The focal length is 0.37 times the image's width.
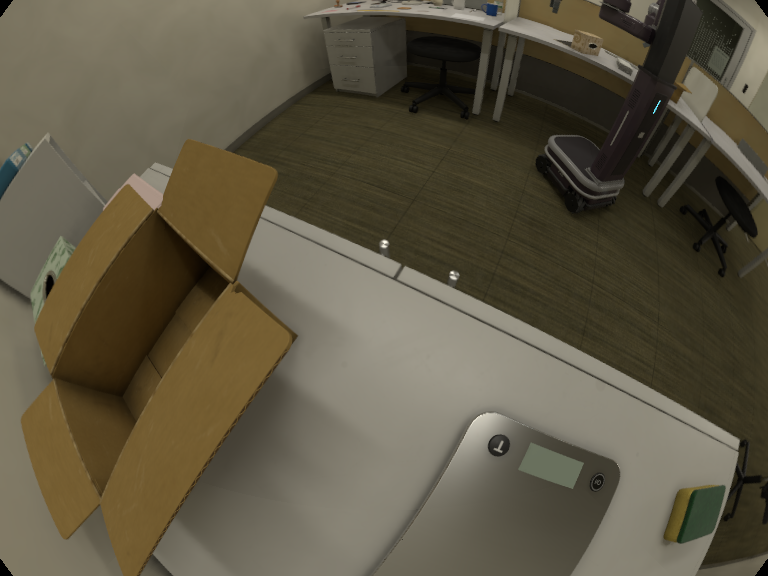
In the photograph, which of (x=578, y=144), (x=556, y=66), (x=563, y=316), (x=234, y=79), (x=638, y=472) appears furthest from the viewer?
(x=556, y=66)

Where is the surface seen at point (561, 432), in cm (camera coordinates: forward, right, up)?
(19.3, 15.7, -12.8)

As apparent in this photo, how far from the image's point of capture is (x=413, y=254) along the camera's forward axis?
4.065 feet

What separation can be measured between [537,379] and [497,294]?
979 mm

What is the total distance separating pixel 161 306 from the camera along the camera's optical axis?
0.241 meters

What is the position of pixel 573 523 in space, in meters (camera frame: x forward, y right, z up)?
(0.139, 0.159, -0.197)

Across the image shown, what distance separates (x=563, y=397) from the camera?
207mm

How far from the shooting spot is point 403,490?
18.6 cm

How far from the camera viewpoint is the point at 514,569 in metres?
0.129

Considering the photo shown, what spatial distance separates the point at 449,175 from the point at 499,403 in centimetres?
145.7

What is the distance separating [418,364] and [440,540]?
5.93 inches

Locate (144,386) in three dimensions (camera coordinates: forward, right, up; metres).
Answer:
(0.224, -0.269, -0.110)

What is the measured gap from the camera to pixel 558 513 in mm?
147

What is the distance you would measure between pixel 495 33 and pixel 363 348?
2.661 meters

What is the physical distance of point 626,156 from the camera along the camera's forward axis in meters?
0.907

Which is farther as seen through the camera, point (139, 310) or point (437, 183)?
point (437, 183)

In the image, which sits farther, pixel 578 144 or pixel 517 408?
pixel 578 144

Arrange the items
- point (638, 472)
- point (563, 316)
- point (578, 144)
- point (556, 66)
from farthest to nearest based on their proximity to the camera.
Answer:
point (556, 66), point (578, 144), point (563, 316), point (638, 472)

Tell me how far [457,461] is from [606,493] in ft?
0.502

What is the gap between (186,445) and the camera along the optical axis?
0.091 metres

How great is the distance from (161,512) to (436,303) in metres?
0.255

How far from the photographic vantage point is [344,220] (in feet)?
4.423

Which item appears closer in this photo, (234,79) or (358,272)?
(358,272)
